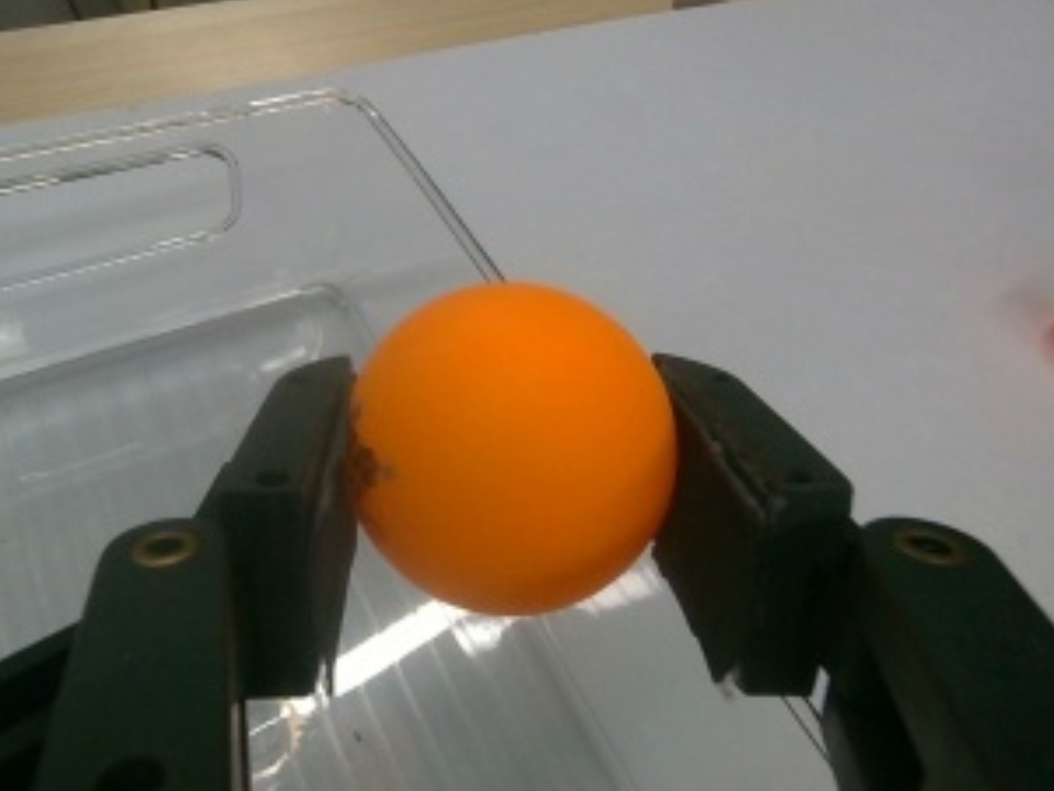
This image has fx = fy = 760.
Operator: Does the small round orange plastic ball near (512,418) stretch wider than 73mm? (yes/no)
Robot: No.
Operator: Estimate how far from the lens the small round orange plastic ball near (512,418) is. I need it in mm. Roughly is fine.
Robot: Approx. 71mm.
